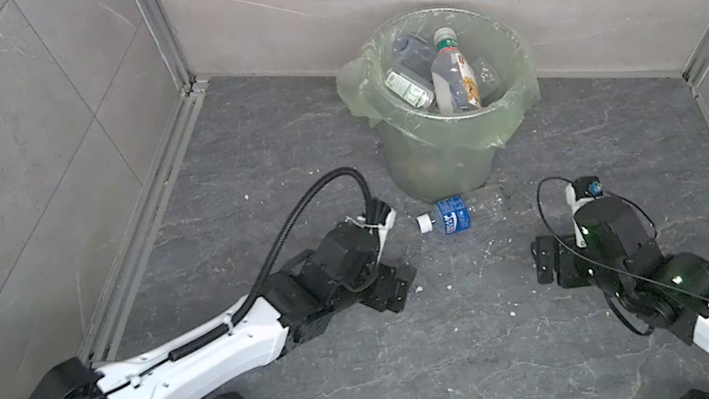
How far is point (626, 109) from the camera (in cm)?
117.4
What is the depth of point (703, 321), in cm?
52.7
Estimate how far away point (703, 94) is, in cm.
126.3
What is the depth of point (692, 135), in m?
1.137
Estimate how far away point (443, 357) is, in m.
0.843
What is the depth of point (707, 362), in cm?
84.1
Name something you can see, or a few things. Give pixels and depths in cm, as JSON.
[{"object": "Pocari bottle near bin", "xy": [454, 215], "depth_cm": 93.8}]
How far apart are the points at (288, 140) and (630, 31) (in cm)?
78.0
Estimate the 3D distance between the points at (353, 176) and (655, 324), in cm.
38.1
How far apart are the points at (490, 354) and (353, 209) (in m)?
0.356
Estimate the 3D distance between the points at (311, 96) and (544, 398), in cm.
75.0
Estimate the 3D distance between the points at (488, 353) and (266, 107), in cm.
67.9
